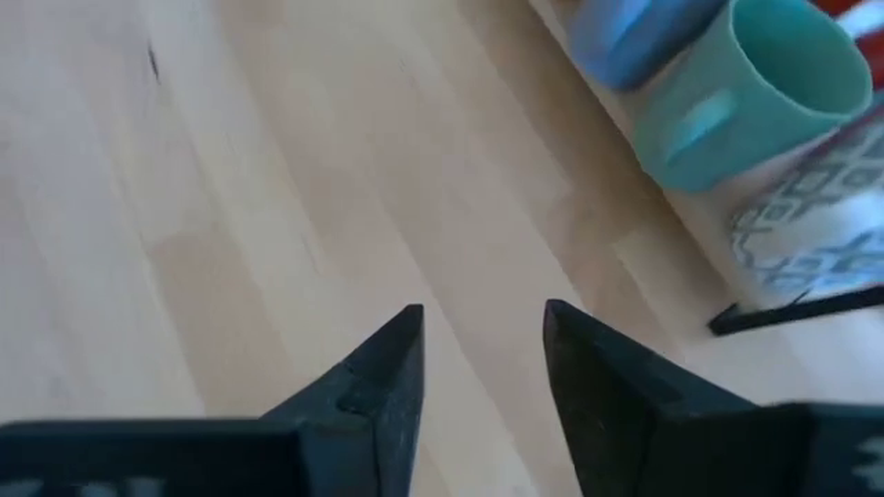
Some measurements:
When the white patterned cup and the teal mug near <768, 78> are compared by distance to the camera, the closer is the white patterned cup.
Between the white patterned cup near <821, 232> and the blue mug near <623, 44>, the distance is 16.1cm.
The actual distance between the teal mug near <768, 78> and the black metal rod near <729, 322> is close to 16.4cm.
